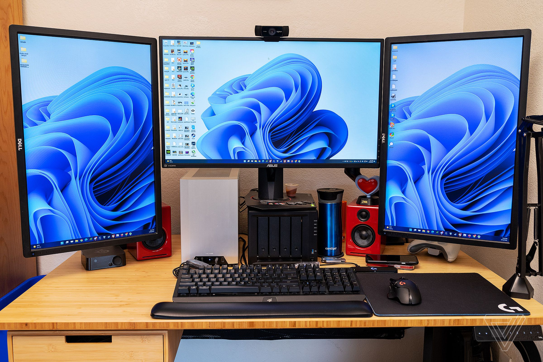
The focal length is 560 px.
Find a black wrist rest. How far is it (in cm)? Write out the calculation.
Pixel: (260, 310)
Endpoints: (151, 310), (371, 310)
Apparent span = 371 - 151 = 220 px
Actual span ≈ 48.0 cm
Depth = focal length * actual span / apparent span = 560 * 48.0 / 220 = 122.2 cm
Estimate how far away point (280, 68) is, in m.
1.502
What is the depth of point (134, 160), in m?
1.471
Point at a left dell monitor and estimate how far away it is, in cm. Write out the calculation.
Pixel: (86, 139)
Endpoints: (77, 31), (91, 253)
Apparent span = sqrt((91 - 77)^2 + (253 - 31)^2) = 222 px
Actual span ≈ 55.9 cm
Depth = focal length * actual span / apparent span = 560 * 55.9 / 222 = 141.0 cm
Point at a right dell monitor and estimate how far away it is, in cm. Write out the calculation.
Pixel: (453, 136)
Endpoints: (443, 241), (461, 34)
Apparent span = sqrt((461 - 443)^2 + (241 - 34)^2) = 208 px
Actual span ≈ 53.7 cm
Depth = focal length * actual span / apparent span = 560 * 53.7 / 208 = 144.6 cm
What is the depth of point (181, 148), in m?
1.517
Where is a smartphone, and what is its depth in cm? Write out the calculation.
Pixel: (391, 259)
Endpoints: (366, 259), (418, 260)
Apparent span = sqrt((418 - 366)^2 + (260 - 259)^2) = 52 px
Actual span ≈ 14.0 cm
Depth = focal length * actual span / apparent span = 560 * 14.0 / 52 = 150.8 cm
